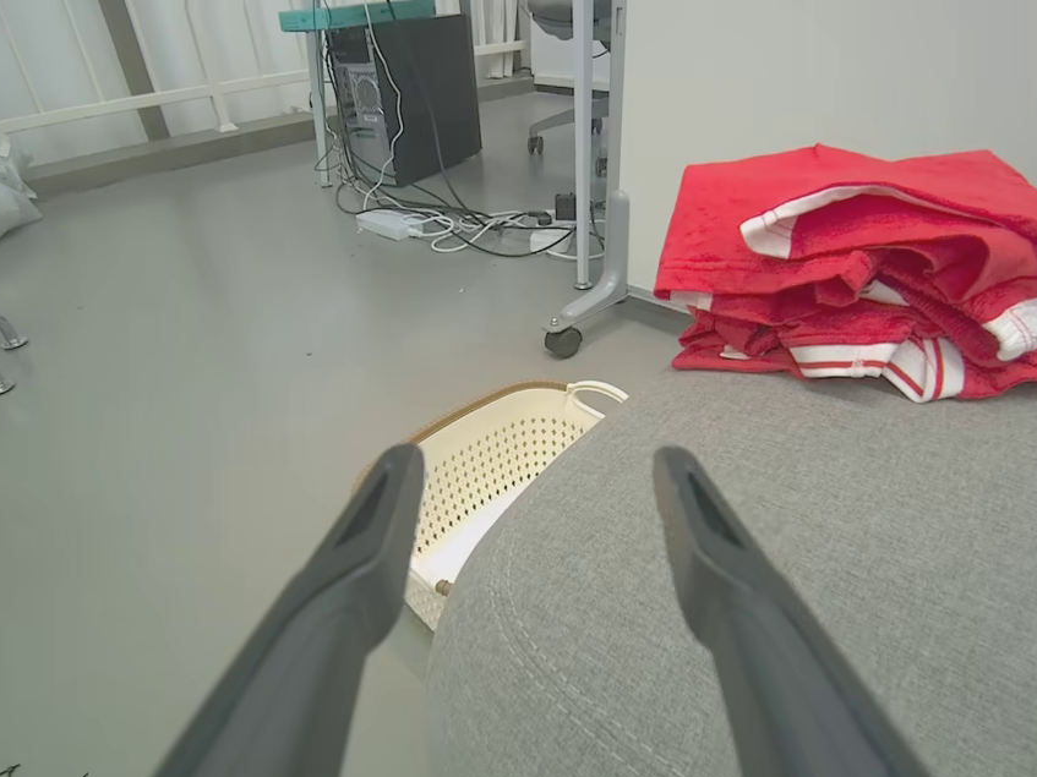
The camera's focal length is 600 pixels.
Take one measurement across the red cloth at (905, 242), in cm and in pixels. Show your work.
True size: about 12.1 cm
Edges: (900, 387), (909, 159)
Size in pixels = sqrt((909 - 900)^2 + (387 - 159)^2) = 228 px
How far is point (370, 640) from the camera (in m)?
0.080
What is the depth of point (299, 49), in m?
2.416
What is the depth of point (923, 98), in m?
0.684
